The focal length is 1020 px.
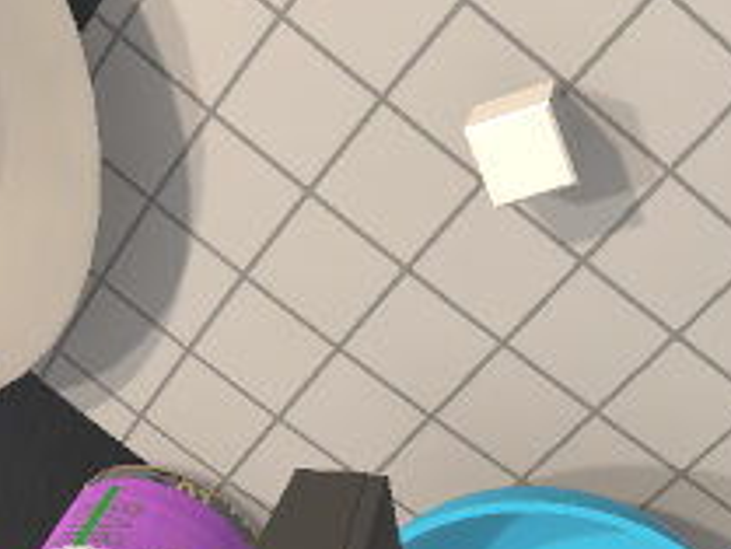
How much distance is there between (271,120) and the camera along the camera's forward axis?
247mm

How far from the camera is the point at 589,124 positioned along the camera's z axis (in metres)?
0.228

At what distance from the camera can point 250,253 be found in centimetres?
26.4

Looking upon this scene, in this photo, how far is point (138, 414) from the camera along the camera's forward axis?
29.8 cm

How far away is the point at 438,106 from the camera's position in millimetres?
235
